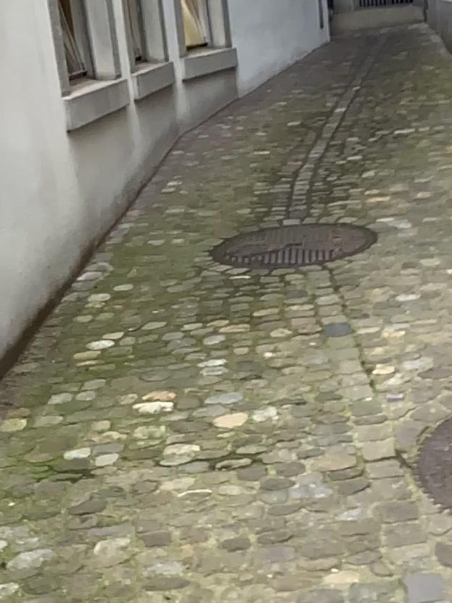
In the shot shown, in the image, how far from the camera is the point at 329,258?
4.77 m

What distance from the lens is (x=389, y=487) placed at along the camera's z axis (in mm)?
2980

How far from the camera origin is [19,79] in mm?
4506

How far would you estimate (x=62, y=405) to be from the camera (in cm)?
374

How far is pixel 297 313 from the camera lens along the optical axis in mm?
4226

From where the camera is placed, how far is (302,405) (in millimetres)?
3488

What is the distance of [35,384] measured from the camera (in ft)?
13.0

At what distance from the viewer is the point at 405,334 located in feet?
12.8
